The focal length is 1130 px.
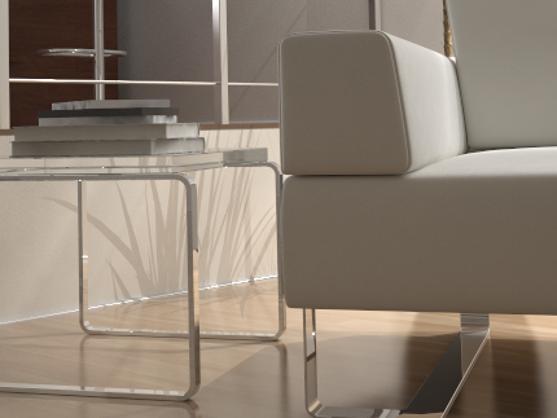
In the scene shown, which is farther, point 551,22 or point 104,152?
point 551,22

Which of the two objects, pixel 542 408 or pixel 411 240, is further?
pixel 542 408

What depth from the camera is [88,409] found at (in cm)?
186

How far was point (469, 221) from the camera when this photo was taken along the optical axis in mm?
1543

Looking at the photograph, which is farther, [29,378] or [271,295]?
[271,295]

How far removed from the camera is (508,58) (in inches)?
83.5

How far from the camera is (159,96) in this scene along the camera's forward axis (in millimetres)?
4531

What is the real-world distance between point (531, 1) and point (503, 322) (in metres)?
0.77

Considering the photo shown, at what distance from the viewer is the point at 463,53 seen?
2150mm

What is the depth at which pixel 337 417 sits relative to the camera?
1769 mm

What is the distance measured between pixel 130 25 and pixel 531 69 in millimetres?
2782

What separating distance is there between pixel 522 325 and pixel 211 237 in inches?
39.0

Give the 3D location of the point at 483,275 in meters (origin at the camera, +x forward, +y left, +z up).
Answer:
(1.54, -0.27, -0.09)

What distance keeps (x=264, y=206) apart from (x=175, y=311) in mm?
637

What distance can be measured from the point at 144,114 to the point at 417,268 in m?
0.65

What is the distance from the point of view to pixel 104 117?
2.02 meters

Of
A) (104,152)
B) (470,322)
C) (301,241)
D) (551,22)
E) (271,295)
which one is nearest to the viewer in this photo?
(301,241)

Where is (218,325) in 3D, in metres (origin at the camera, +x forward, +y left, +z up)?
(2.60, 0.14, -0.26)

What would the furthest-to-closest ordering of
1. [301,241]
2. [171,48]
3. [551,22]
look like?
[171,48], [551,22], [301,241]

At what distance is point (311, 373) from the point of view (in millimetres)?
1802

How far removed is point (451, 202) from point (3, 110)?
1.44 metres

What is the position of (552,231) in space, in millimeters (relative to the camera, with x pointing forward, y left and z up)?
(1515, -360, -27)

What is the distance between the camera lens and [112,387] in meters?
2.01
